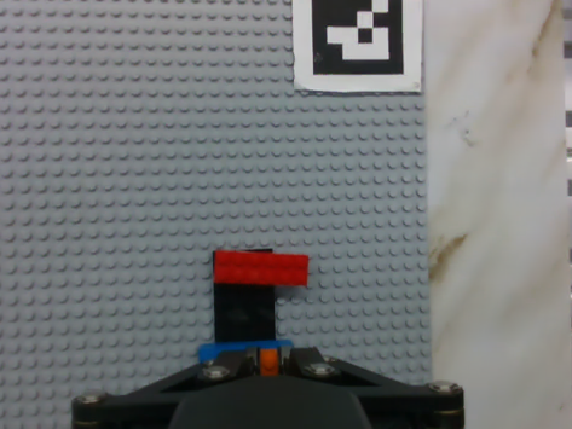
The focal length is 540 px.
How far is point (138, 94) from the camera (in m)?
0.282
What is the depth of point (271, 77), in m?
0.291
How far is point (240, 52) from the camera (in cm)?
28.9
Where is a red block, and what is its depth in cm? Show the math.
Location: (243, 267)
Opposite edges: (214, 267), (307, 270)
Size in the image = √((307 - 214)² + (270 - 267)²) = 93 px
True size ≈ 4.8 cm
Distance = focal length · true size / size in the image = 540 · 4.8 / 93 = 27.9 cm
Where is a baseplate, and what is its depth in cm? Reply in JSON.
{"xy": [111, 145], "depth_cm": 28.1}
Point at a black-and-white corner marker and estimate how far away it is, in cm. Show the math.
Location: (356, 29)
Opposite edges: (294, 42), (421, 42)
Size in the image = 421 - 294 = 127 px
True size ≈ 7.0 cm
Distance = focal length · true size / size in the image = 540 · 7.0 / 127 = 29.8 cm
